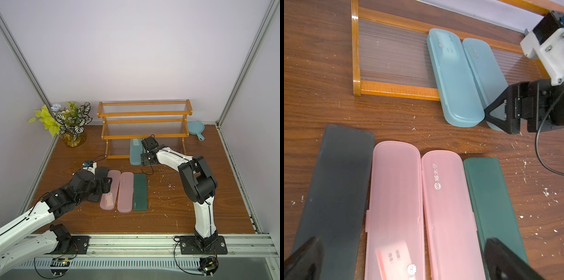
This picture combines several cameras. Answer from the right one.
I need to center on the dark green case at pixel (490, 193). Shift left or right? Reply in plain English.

With respect to the fingers, the dark green case at pixel (490, 193) is located on the right.

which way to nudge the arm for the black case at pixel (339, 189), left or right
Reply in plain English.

To grasp the black case at pixel (339, 189), the jaws have to slide left.

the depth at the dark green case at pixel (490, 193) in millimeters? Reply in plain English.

The dark green case at pixel (490, 193) lies at roughly 256 mm from the camera.

